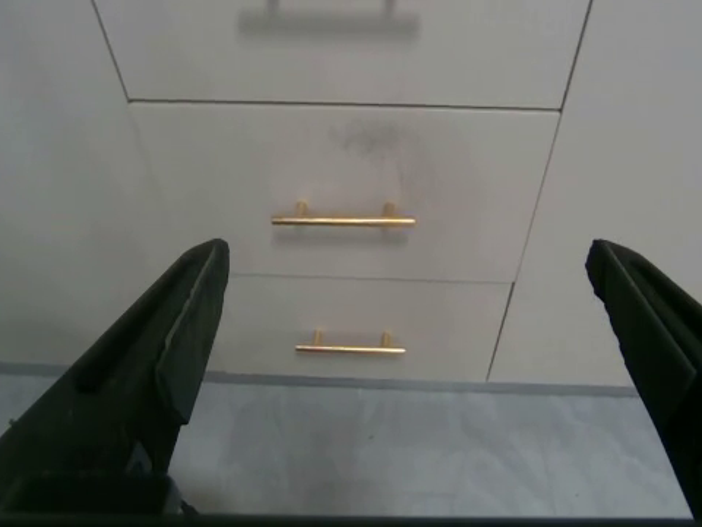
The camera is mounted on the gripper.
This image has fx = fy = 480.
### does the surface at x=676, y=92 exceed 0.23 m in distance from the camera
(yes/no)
yes

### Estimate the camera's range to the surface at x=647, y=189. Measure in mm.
around 481 mm

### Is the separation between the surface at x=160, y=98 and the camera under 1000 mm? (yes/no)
yes

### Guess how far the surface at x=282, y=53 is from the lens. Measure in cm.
around 41.1 cm

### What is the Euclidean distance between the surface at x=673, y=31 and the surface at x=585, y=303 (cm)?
around 34.7 cm

